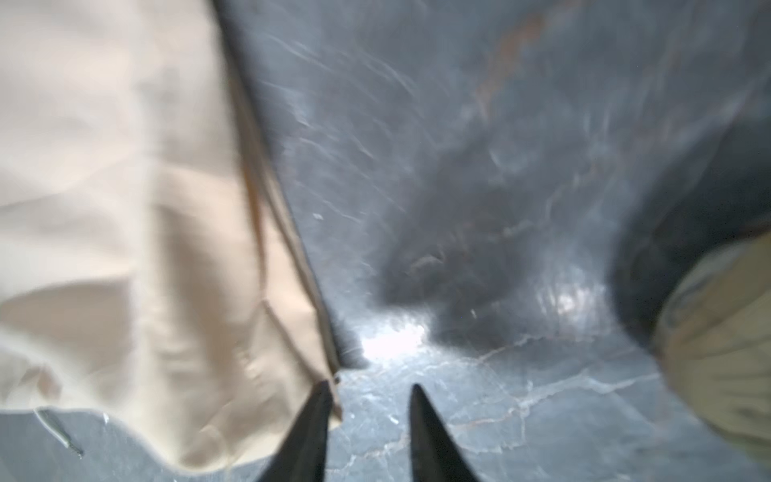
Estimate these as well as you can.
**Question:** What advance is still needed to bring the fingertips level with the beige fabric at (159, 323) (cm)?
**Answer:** 1.0

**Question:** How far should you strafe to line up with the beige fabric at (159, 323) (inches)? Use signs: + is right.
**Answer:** -2.8

